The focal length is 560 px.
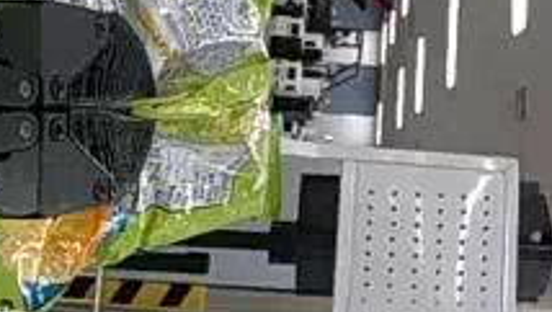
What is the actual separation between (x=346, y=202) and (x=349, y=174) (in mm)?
30

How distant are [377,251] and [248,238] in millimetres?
947

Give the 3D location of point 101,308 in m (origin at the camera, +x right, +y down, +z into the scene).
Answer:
(-0.651, 0.573, 2.265)

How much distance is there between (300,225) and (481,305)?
0.956 m

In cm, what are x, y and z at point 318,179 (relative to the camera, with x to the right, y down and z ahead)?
(12.7, 6.6, 164.1)

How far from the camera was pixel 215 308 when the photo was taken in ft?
7.559

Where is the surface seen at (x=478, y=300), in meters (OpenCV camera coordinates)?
(0.215, 0.154, 0.585)

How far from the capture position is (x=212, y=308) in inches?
90.75

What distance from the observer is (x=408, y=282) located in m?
0.590

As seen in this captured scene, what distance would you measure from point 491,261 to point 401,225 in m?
0.104

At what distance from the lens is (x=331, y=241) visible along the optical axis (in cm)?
150.6

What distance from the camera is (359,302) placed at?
59.3 centimetres

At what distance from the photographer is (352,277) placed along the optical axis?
1.951ft

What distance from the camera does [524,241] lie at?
1.474 m

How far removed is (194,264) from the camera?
5.937 ft

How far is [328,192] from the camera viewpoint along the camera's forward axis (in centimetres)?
160.5
